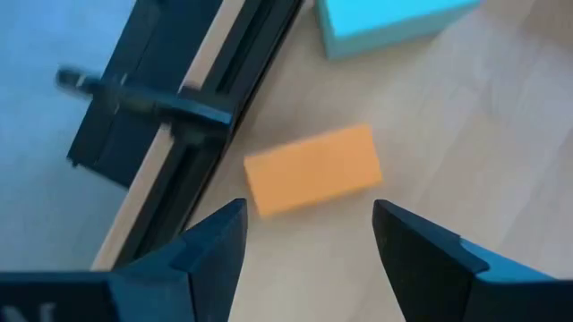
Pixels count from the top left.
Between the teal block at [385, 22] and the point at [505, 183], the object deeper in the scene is the point at [505, 183].
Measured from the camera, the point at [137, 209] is 0.144 m away.
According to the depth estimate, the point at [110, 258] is 0.148 m from the camera.
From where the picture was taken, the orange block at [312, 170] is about 0.132 m away.
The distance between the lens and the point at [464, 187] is 0.145 m.
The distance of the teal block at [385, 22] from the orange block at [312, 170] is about 0.067 m.
